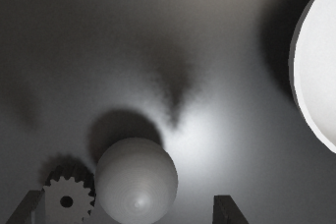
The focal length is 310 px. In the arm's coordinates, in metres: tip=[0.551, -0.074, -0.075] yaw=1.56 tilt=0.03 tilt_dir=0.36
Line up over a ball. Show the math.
Ball: at (135, 182)
Going straight down, the gripper lands at: (128, 195)
Error right in the image ≈ 0.003 m
Error up in the image ≈ 0.007 m
Image right, in the arm's axes = (cos(yaw), sin(yaw)) = (cos(1.56), sin(1.56)) = (0.011, 1.000)
Image up, in the arm's axes = (-sin(yaw), cos(yaw)) = (-1.000, 0.011)
Move = error right × image right + error up × image up = 0.003 × (0.011, 1.000) + 0.007 × (-1.000, 0.011) = (-0.007, 0.003) m
New position = tip + move = (0.551, -0.074) + (-0.007, 0.003) = (0.544, -0.071) m
Distance to move = √((-0.007)² + 0.003²) = 0.008 m
Lined up to begin with (within 0.02 m)? 0.008 < 0.02, so yes
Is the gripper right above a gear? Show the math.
Gear: at (72, 187)
Going straight down, the gripper lands at: (128, 195)
Error right in the image ≈ -0.035 m
Error up in the image ≈ -0.013 m (measured parallel to the ground, though from here the point appears above the landing spot)
Image right, in the arm's axes = (cos(yaw), sin(yaw)) = (cos(1.56), sin(1.56)) = (0.011, 1.000)
Image up, in the arm's axes = (-sin(yaw), cos(yaw)) = (-1.000, 0.011)
Move = error right × image right + error up × image up = -0.035 × (0.011, 1.000) + (-0.013) × (-1.000, 0.011) = (0.013, -0.035) m
New position = tip + move = (0.551, -0.074) + (0.013, -0.035) = (0.564, -0.109) m
Distance to move = √(0.013² + (-0.035)²) = 0.037 m
Lined up (within 0.02 m)? 0.037 ≥ 0.02, so no
